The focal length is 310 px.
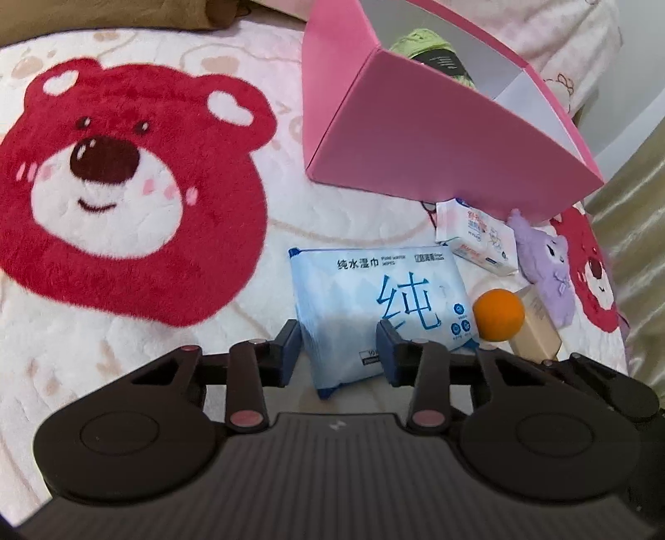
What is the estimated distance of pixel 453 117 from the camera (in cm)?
15.2

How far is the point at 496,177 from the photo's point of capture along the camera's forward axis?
0.208 m

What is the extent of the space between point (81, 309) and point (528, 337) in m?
0.296

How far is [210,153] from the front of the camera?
18.4 cm

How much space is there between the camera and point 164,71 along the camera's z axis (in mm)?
193

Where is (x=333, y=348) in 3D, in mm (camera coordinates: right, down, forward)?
(-1, 45, 150)

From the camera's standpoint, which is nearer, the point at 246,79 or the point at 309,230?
the point at 309,230

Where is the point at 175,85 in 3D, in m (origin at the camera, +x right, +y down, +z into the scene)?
(-0.124, -0.133, 0.192)

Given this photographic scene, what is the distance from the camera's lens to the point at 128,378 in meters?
0.065

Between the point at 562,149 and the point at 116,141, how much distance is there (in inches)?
12.21

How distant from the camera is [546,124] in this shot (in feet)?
0.928

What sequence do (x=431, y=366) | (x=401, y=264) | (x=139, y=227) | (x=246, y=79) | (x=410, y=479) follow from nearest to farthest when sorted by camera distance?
(x=410, y=479) < (x=431, y=366) < (x=139, y=227) < (x=401, y=264) < (x=246, y=79)

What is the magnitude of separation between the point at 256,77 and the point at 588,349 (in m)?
0.451

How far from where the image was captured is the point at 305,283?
16.2 centimetres

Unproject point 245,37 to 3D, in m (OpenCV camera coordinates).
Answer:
(-0.091, -0.224, 0.250)

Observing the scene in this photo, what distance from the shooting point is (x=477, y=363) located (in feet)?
0.279

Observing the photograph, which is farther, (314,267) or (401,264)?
(401,264)

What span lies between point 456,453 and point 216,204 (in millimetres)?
169

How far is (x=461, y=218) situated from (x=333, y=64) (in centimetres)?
14.4

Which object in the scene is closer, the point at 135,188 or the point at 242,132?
the point at 135,188

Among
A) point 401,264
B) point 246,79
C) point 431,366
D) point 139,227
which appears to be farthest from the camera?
point 246,79

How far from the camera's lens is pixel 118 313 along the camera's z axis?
12.0 centimetres

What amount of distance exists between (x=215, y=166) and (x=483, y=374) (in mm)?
181
